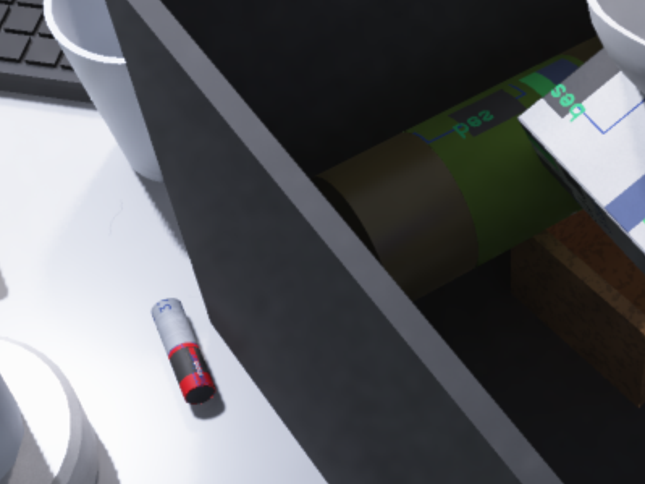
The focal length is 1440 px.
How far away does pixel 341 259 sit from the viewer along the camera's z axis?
0.399 meters

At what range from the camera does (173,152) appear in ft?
1.737

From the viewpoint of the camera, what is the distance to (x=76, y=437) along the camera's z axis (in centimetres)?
59.3

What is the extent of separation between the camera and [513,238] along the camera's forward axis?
55.7 centimetres

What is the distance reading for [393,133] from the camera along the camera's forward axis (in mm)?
623

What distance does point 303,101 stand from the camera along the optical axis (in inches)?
22.69

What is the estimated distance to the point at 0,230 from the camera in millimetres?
703
